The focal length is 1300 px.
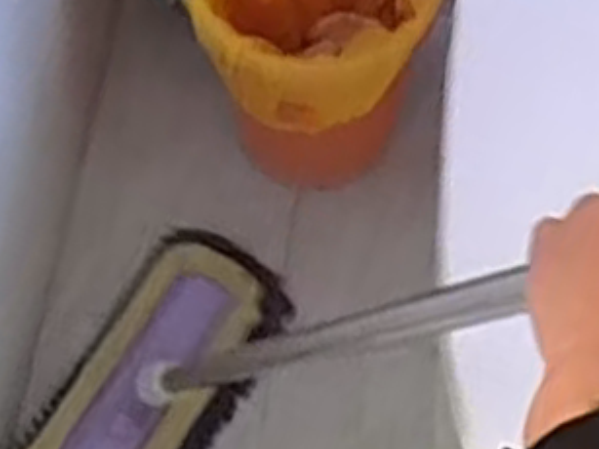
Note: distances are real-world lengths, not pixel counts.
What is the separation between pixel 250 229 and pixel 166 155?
11.6 cm

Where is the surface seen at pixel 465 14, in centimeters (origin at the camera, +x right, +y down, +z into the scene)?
(12.6, -16.0, 98.0)

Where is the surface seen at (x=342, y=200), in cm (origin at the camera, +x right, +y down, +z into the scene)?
(4.7, -2.7, 140.8)

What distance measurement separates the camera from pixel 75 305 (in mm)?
1314

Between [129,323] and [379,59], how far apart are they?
0.35m

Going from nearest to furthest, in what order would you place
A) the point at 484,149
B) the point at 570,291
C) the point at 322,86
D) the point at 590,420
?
1. the point at 590,420
2. the point at 570,291
3. the point at 484,149
4. the point at 322,86

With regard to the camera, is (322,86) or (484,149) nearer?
(484,149)

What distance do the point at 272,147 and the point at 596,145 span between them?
473 mm

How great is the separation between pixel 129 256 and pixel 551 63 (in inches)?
20.72

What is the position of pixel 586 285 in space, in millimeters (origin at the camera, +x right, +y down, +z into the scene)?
(111, 24, 494)

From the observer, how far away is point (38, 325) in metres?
1.28

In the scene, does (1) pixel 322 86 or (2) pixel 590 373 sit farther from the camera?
(1) pixel 322 86

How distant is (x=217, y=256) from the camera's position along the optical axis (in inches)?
51.05

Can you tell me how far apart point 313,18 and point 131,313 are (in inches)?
14.03

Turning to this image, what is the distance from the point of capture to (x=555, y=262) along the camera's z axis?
529mm

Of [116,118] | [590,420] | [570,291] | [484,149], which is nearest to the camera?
[590,420]

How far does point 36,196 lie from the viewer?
4.001ft

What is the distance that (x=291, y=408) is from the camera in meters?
1.22

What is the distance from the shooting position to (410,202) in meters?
1.41

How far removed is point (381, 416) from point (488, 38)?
0.41 metres

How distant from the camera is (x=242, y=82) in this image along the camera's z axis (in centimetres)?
119.9

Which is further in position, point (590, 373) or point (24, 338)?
point (24, 338)

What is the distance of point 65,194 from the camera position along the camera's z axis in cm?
125.9
